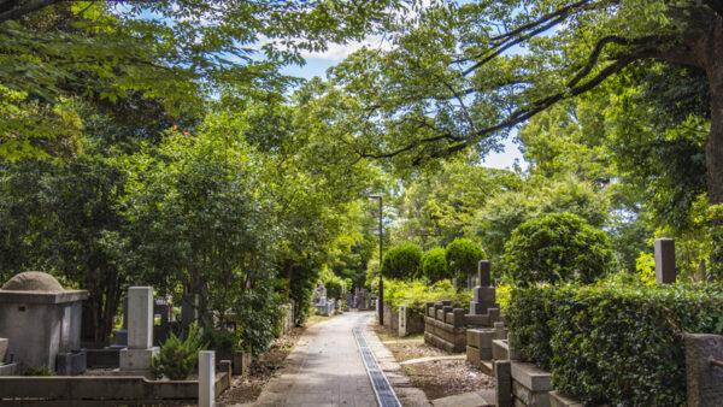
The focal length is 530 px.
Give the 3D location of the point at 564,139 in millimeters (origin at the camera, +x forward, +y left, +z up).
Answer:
(31953, -12312, 3909)

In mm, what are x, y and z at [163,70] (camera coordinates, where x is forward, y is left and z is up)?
(6496, 2444, 1641)

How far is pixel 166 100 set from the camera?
7395mm

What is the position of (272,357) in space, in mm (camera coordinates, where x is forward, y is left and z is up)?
(14266, 2398, -4159)

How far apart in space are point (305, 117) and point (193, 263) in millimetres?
5321

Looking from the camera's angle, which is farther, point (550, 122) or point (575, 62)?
point (550, 122)

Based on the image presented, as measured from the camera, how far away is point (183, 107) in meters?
8.26

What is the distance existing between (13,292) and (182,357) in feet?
11.8

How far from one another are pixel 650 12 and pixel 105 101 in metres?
11.7

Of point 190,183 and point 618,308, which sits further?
point 190,183

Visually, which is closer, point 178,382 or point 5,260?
point 178,382

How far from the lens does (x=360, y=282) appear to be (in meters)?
64.4

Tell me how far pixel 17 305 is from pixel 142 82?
5.83 metres

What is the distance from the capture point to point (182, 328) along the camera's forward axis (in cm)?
1143

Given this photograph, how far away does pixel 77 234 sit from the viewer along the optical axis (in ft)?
45.2

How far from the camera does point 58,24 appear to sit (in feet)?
33.2

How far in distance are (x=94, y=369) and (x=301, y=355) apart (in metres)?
5.61

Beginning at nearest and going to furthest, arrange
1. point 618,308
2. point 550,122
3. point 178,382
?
point 618,308 < point 178,382 < point 550,122

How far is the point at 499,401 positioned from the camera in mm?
7465

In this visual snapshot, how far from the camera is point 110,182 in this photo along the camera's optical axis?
13.8 meters

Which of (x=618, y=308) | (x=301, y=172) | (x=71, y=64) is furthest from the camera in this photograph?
(x=301, y=172)

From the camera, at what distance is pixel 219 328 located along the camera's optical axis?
11.8m

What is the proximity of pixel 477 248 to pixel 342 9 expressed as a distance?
50.8ft
